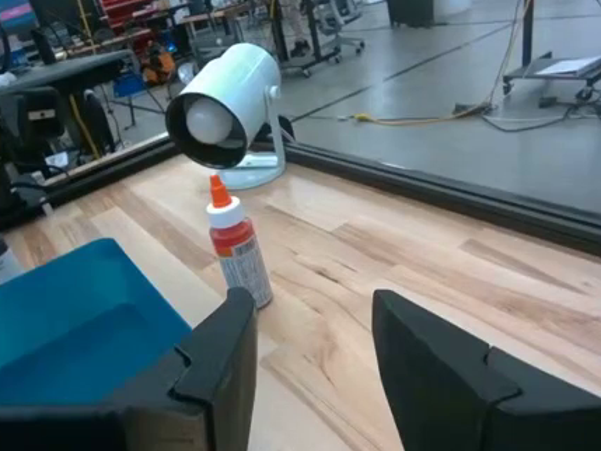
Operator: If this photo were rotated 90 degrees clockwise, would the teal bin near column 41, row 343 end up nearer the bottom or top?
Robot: top
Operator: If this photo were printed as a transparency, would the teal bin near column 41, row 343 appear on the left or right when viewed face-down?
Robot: right
